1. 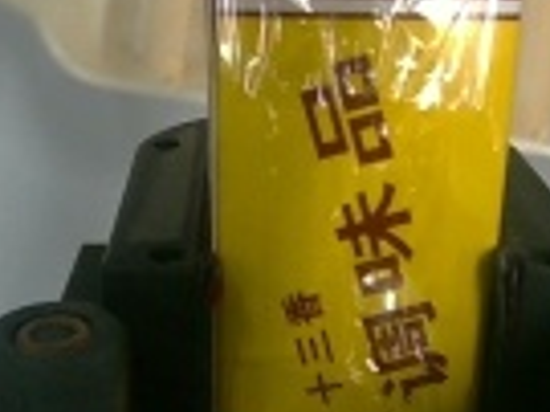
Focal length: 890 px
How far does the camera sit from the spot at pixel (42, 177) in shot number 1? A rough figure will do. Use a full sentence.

From the lens, the spot at pixel (42, 177) in shot number 1 is about 329 mm away.

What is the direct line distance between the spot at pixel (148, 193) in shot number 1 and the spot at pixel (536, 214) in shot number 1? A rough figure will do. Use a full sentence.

Measured point to point, the spot at pixel (148, 193) in shot number 1 and the spot at pixel (536, 214) in shot number 1 are 40 mm apart.

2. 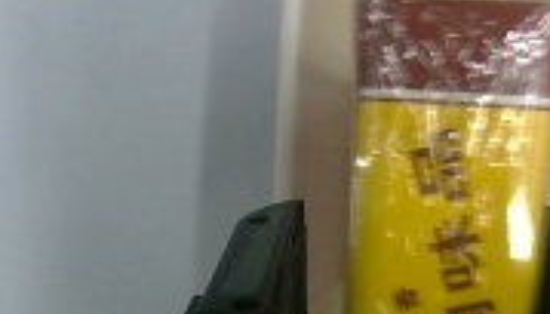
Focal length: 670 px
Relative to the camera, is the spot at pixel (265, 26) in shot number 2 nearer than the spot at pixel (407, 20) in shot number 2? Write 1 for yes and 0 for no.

0

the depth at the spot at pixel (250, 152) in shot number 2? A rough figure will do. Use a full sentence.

The spot at pixel (250, 152) in shot number 2 lies at roughly 211 mm from the camera.

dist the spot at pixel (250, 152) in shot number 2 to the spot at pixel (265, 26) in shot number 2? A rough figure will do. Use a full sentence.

A string stretched from the spot at pixel (250, 152) in shot number 2 to the spot at pixel (265, 26) in shot number 2 would measure 38 mm.

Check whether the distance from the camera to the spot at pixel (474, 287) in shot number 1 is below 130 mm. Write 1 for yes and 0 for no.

1

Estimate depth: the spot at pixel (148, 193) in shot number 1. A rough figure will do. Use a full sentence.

The camera depth at the spot at pixel (148, 193) in shot number 1 is 92 mm.

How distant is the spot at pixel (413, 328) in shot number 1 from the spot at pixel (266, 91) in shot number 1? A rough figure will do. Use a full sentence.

The straight-line distance between the spot at pixel (266, 91) in shot number 1 and the spot at pixel (413, 328) in shot number 1 is 26 mm.

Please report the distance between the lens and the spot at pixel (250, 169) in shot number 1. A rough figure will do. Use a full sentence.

The range from the camera to the spot at pixel (250, 169) in shot number 1 is 79 mm.

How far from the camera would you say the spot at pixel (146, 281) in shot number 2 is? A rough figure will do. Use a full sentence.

Judging by eye, the spot at pixel (146, 281) in shot number 2 is 220 mm from the camera.

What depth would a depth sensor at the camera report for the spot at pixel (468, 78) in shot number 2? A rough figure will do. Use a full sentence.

The distance from the camera to the spot at pixel (468, 78) in shot number 2 is 86 mm.

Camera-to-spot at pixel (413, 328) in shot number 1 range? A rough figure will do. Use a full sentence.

Measured from the camera, the spot at pixel (413, 328) in shot number 1 is 83 mm away.

